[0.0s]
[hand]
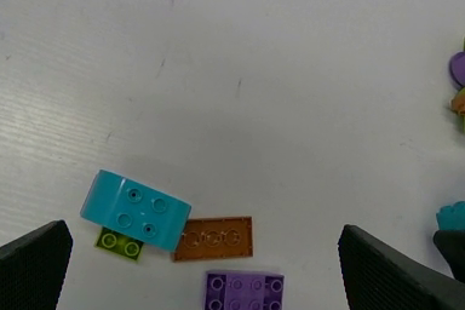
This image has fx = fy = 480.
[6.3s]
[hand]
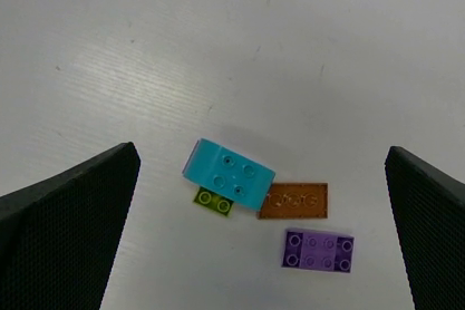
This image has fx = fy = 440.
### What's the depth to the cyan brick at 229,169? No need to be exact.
0.31 m

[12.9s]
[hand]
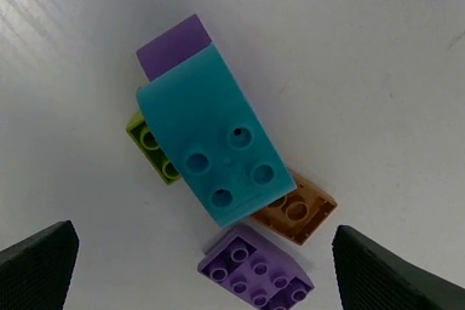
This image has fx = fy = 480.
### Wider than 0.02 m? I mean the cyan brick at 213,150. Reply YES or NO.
YES

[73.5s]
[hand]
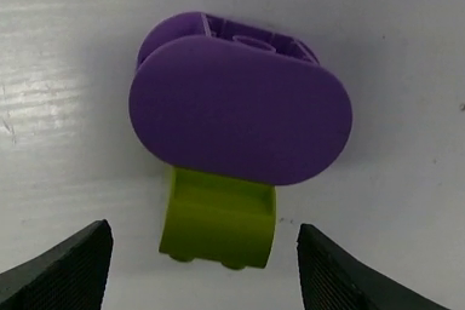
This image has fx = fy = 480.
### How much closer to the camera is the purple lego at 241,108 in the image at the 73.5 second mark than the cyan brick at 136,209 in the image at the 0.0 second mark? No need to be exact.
0.15 m

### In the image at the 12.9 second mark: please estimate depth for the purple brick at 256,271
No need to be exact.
0.26 m

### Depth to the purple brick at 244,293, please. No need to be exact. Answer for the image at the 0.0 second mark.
0.36 m

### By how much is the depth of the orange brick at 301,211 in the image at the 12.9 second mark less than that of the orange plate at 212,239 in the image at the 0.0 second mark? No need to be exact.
0.11 m

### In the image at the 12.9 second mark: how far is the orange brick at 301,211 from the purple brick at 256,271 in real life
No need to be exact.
0.04 m

